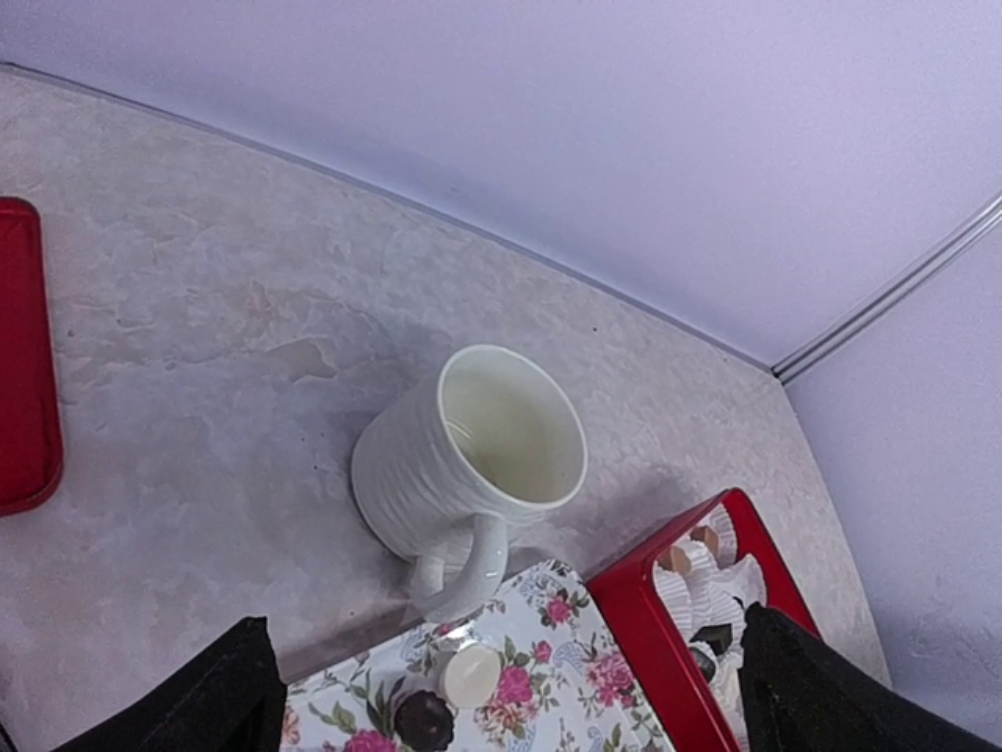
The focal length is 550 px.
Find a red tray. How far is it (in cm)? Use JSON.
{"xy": [28, 408], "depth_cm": 18.6}
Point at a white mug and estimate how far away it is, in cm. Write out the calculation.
Position in the image: (495, 439)
Edges: (387, 544), (567, 398)
Size in the image = sqrt((567 - 387)^2 + (544 - 398)^2) = 232 px
True size: about 12.2 cm
Depth = focal length * true size / size in the image = 550 * 12.2 / 232 = 28.9 cm
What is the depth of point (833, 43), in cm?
40.3
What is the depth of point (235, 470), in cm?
24.6
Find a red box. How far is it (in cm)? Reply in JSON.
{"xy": [655, 649], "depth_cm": 29.1}
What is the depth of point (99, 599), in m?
0.173
